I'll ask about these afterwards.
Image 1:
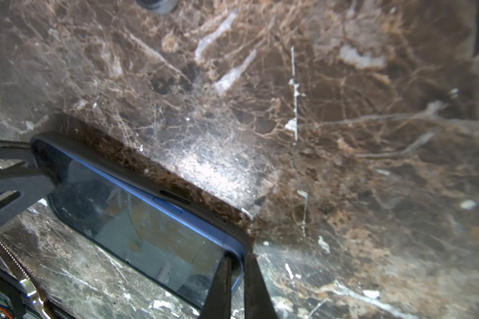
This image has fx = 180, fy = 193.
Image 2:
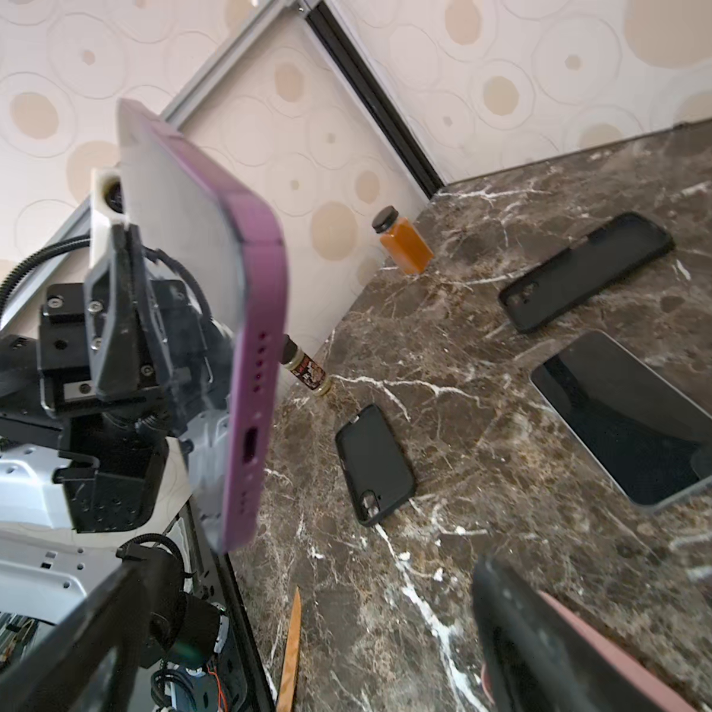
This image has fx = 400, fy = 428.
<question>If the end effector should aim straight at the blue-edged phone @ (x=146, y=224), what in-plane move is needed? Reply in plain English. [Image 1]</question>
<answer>The horizontal and vertical correction to target the blue-edged phone @ (x=146, y=224) is 57mm to the left and 1mm up.</answer>
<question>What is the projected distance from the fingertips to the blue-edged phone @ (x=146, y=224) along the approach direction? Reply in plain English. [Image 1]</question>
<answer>Counting only the direction the gripper points, the blue-edged phone @ (x=146, y=224) is ahead of the jaw tips by 26mm.</answer>
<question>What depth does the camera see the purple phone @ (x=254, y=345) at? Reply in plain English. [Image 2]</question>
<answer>The depth of the purple phone @ (x=254, y=345) is 56mm.</answer>
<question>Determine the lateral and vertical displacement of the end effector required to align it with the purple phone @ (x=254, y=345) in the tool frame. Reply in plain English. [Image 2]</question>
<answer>Aiming the tool tip at the purple phone @ (x=254, y=345) without moving forward requires 7mm to the left and 63mm up.</answer>
